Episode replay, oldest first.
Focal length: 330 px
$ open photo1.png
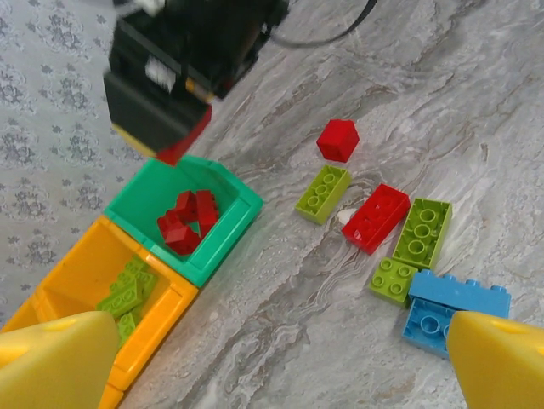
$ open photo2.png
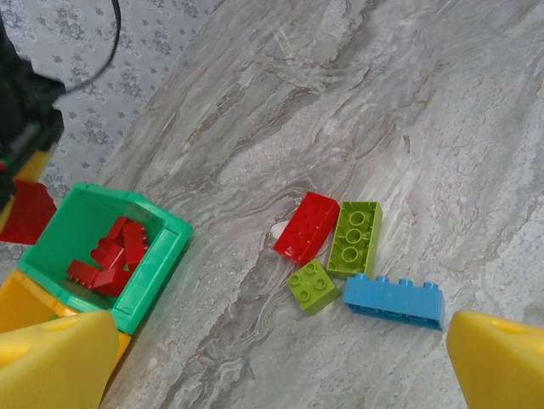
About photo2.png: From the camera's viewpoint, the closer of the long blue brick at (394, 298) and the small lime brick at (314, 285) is the long blue brick.
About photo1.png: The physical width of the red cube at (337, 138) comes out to 0.043 m.
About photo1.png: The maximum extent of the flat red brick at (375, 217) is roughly 0.067 m.
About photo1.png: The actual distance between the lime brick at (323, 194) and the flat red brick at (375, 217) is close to 0.066 m.
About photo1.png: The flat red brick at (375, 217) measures 0.037 m across.
